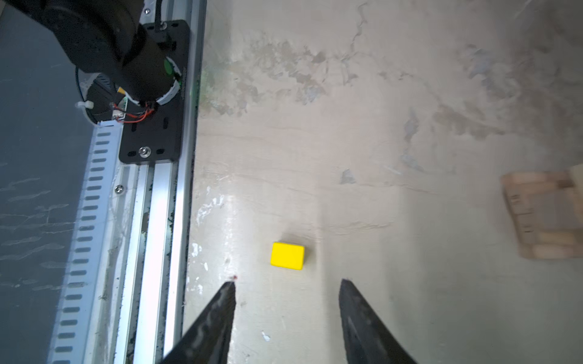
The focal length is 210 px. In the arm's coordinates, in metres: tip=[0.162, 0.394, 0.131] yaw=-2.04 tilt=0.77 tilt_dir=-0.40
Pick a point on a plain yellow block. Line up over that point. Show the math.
Plain yellow block: pixel (287, 255)
Where the gripper would land: (292, 273)
Error right in the picture ~ -0.005 m
Error up in the picture ~ 0.013 m
Picture right, in the arm's axes = (cos(yaw), sin(yaw)) = (cos(-2.04), sin(-2.04)) = (-0.452, -0.892)
Picture up, in the arm's axes = (-sin(yaw), cos(yaw)) = (0.892, -0.452)
Move = error right * picture right + error up * picture up = -0.005 * (-0.452, -0.892) + 0.013 * (0.892, -0.452) = (0.014, -0.001) m
Target = tip + move = (0.162, 0.394) + (0.014, -0.001) = (0.176, 0.393) m
Length of the move = sqrt(0.014**2 + (-0.001)**2) = 0.014 m
Lined up already (within 0.02 m)? 0.014 < 0.02, so yes
